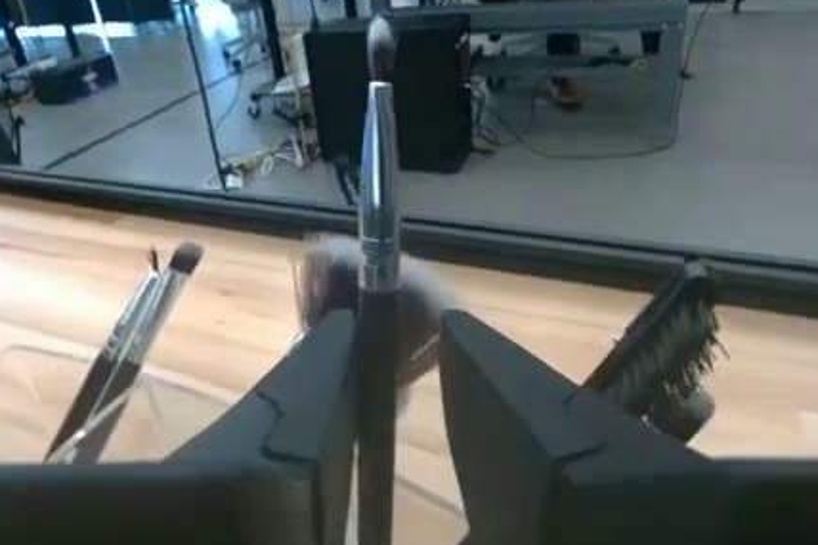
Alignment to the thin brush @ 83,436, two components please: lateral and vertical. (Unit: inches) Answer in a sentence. Shift 3.3 inches left and 2.3 inches down.
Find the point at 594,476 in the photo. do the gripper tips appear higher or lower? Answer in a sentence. The gripper tips are higher in the photo.
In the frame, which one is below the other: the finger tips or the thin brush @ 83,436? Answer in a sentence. In the frame, the thin brush @ 83,436 is below the finger tips.
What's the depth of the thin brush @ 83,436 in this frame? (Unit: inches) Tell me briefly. Approximately 6.8 inches.
